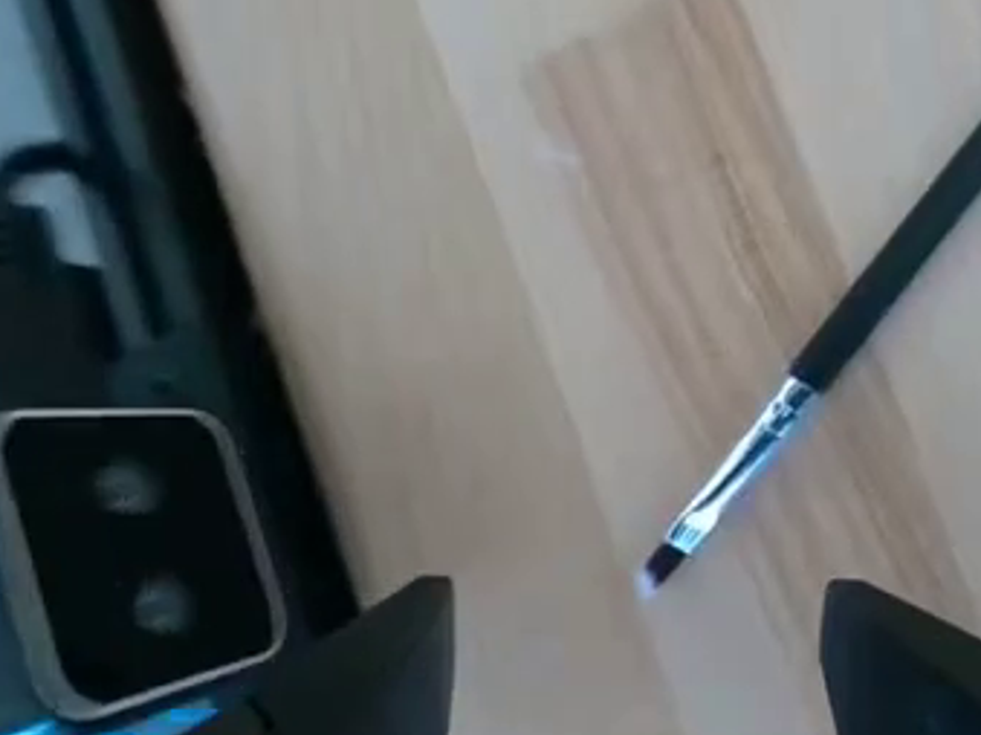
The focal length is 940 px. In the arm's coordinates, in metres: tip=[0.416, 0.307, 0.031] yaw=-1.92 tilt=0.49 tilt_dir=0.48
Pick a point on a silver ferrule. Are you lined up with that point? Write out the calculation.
Silver ferrule: pixel (779, 418)
Where the gripper would land: (718, 574)
Offset right in the picture ≈ 0.009 m
Offset up in the picture ≈ 0.025 m
Picture right, in the arm's axes = (cos(yaw), sin(yaw)) = (cos(-1.92), sin(-1.92)) = (-0.342, -0.940)
Picture up, in the arm's axes = (-sin(yaw), cos(yaw)) = (0.940, -0.342)
Move = offset right × picture right + offset up × picture up = 0.009 × (-0.342, -0.940) + 0.025 × (0.940, -0.342) = (0.020, -0.017) m
Target = tip + move = (0.416, 0.307) + (0.020, -0.017) = (0.436, 0.290) m
Distance to move = √(0.020² + (-0.017)²) = 0.026 m
Lined up (within 0.02 m)? 0.026 ≥ 0.02, so no
